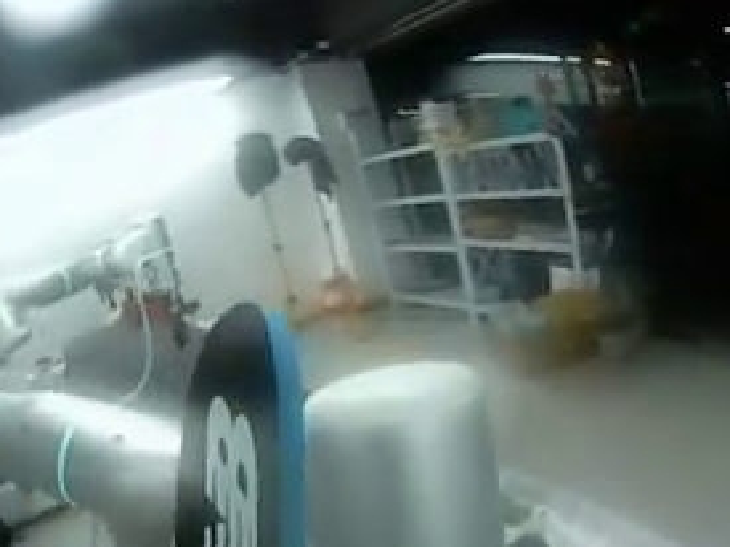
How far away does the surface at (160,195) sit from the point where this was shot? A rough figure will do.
Around 4.3 metres.
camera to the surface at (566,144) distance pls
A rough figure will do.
Around 3.2 metres.
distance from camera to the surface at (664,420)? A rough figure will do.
Around 2.5 metres.
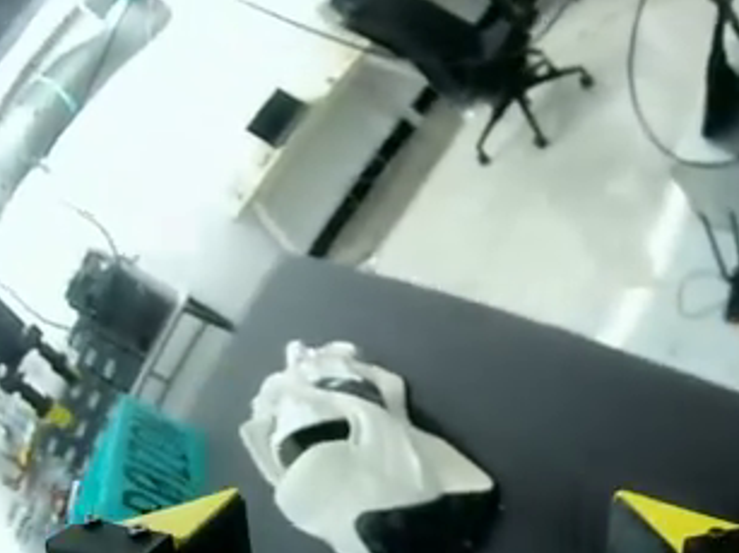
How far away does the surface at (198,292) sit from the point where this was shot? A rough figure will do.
Around 3.1 metres.
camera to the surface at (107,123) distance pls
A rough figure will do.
Around 2.8 metres.
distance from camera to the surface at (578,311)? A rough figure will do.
Around 1.3 metres.
